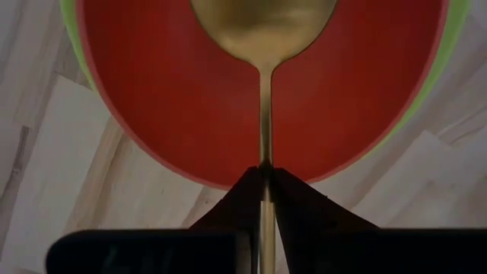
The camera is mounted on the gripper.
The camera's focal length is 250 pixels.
Measured only along the gripper's pointing direction, how far away from the fingertips is the spoon @ (264, 30) in cm? Just the number. Answer: 2.5
how much do we translate the arm in the plane normal to the approach direction to target the round bowl @ (178, 90)
(Unit: cm) Answer: left 5.2 and up 3.2
What's the approach-axis offset to the round bowl @ (178, 90) from the fingertips in cm? Just the number. Answer: 5.6
Verify: TCP axis passes within 4 centimetres of the spoon @ (264, 30). (Y/N) Answer: N.
